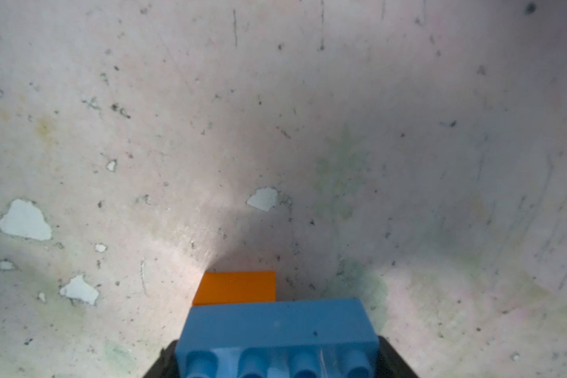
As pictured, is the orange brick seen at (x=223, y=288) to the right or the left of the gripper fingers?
left

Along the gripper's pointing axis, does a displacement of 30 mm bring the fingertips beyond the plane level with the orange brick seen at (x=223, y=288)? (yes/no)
Yes

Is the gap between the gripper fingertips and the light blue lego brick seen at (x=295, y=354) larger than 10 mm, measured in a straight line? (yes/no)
Yes

